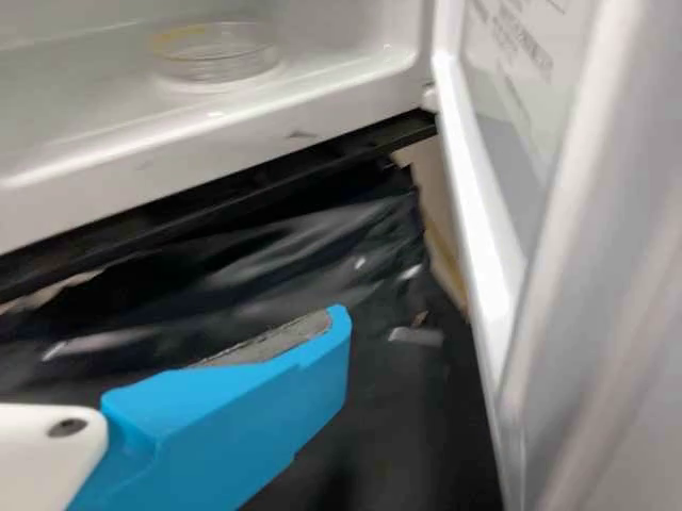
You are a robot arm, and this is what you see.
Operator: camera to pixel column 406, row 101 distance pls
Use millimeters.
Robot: approx. 331 mm
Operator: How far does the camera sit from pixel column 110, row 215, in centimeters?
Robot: approx. 29 cm
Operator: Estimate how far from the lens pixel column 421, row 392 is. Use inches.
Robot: approx. 10 in
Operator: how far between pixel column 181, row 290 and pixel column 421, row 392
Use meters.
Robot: approx. 0.17 m
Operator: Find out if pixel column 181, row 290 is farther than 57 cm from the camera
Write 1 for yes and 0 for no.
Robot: 0
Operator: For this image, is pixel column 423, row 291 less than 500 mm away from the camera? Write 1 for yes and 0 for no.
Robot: 1
